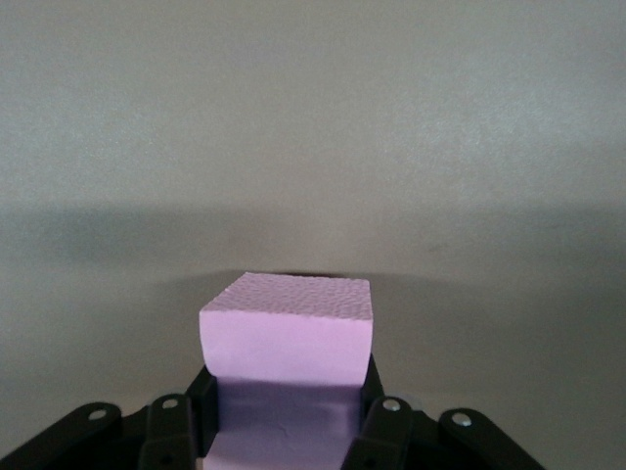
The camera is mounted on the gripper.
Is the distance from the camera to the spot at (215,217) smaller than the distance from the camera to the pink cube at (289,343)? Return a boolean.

False

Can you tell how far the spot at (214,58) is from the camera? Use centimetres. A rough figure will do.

Around 19 centimetres.

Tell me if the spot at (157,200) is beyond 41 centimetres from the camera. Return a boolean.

False

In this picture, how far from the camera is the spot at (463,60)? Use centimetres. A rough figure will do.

Around 19 centimetres.

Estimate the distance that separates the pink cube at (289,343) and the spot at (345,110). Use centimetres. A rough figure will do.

Around 12 centimetres.

